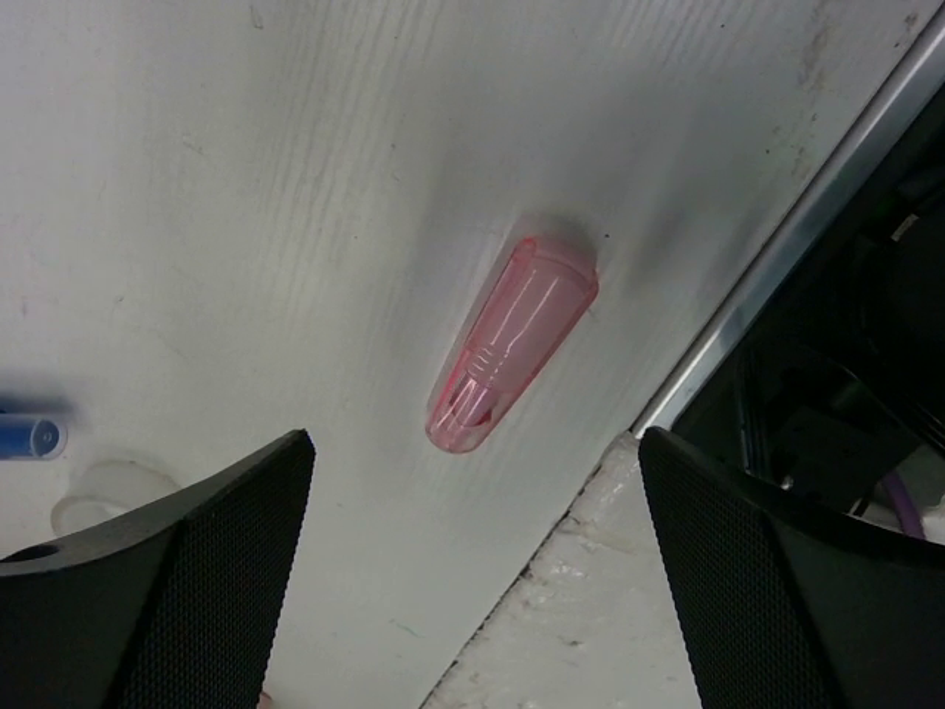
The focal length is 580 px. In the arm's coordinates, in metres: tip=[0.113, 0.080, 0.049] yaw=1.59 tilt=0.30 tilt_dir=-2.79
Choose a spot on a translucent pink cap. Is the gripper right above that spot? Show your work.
Translucent pink cap: pixel (508, 344)
Going straight down, the gripper lands at: (491, 355)
Offset right in the picture ≈ 0.005 m
Offset up in the picture ≈ 0.004 m
Picture right, in the arm's axes = (cos(yaw), sin(yaw)) = (cos(1.59), sin(1.59)) = (-0.019, 1.000)
Picture up, in the arm's axes = (-sin(yaw), cos(yaw)) = (-1.000, -0.019)
Move = offset right × picture right + offset up × picture up = 0.005 × (-0.019, 1.000) + 0.004 × (-1.000, -0.019) = (-0.004, 0.005) m
New position = tip + move = (0.113, 0.080) + (-0.004, 0.005) = (0.109, 0.085) m
Length of the move = √((-0.004)² + 0.005²) = 0.006 m
Lined up (within 0.02 m)? 0.006 < 0.02, so yes
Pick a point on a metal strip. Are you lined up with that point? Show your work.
Metal strip: pixel (799, 251)
Going straight down, the gripper lands at: (491, 355)
Offset right in the picture ≈ 0.086 m
Offset up in the picture ≈ 0.034 m
Picture right, in the arm's axes = (cos(yaw), sin(yaw)) = (cos(1.59), sin(1.59)) = (-0.019, 1.000)
Picture up, in the arm's axes = (-sin(yaw), cos(yaw)) = (-1.000, -0.019)
Move = offset right × picture right + offset up × picture up = 0.086 × (-0.019, 1.000) + 0.034 × (-1.000, -0.019) = (-0.036, 0.085) m
New position = tip + move = (0.113, 0.080) + (-0.036, 0.085) = (0.077, 0.165) m
Length of the move = √((-0.036)² + 0.085²) = 0.092 m
Lined up (within 0.02 m)? 0.092 ≥ 0.02, so no
